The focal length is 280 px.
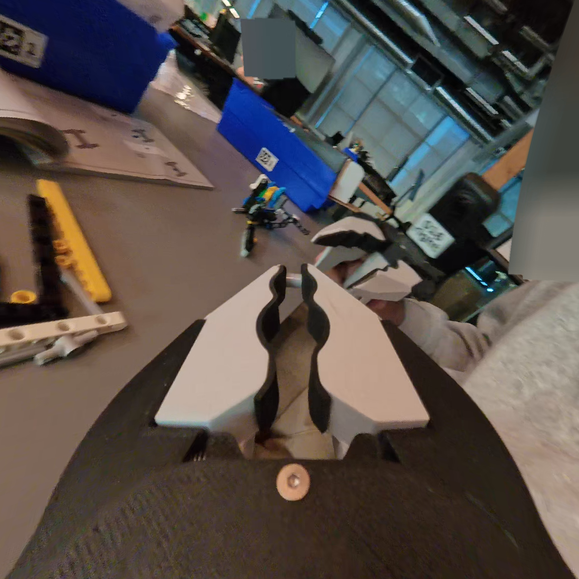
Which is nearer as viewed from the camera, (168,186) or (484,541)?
(484,541)

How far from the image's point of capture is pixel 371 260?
27.1 cm

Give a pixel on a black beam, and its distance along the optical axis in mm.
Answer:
[43, 247], 154 mm

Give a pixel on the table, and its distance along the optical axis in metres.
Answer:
(167,247), 0.233 metres

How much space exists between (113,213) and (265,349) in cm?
20.2

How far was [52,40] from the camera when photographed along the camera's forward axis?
260mm

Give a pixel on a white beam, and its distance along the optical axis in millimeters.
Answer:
(48, 330), 127 millimeters

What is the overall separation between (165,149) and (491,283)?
444.7 centimetres

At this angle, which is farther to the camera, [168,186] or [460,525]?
[168,186]

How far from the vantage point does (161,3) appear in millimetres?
291

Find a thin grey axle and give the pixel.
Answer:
[292,280]

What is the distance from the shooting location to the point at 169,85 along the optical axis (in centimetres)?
58.1

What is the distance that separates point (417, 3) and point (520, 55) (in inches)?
68.83

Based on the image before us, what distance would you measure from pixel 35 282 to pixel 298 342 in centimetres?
19.2

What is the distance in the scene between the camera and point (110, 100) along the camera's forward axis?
339 millimetres

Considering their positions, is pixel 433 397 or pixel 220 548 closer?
pixel 220 548

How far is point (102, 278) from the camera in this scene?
16.4 cm

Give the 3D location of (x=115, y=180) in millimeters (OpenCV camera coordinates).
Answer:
(-152, -95, 251)

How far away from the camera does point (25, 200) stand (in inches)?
7.00

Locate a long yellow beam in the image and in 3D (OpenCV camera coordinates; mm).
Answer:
(73, 240), at (-128, -29, 170)

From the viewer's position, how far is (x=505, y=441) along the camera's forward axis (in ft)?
0.56

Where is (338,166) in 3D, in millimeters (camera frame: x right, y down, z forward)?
(107, -260, 592)

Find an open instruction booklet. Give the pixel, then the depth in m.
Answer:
[120,154], 0.281 m
